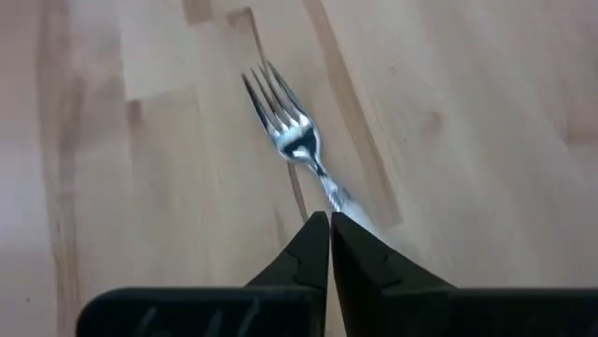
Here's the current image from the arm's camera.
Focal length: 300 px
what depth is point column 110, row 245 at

Point column 110, row 245 has a depth from the camera of 15.5 centimeters.

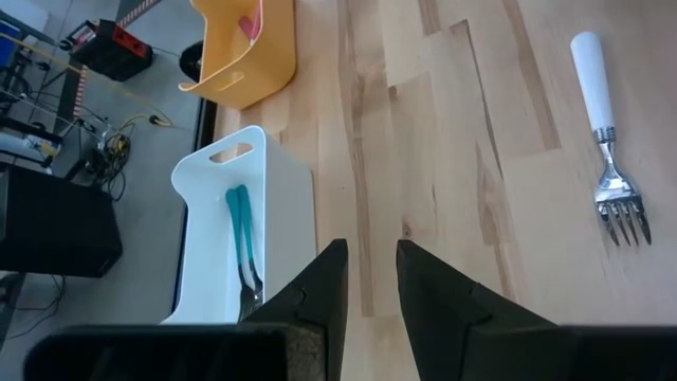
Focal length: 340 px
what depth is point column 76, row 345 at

Point column 76, row 345 has a depth from the camera of 3.4 centimeters.

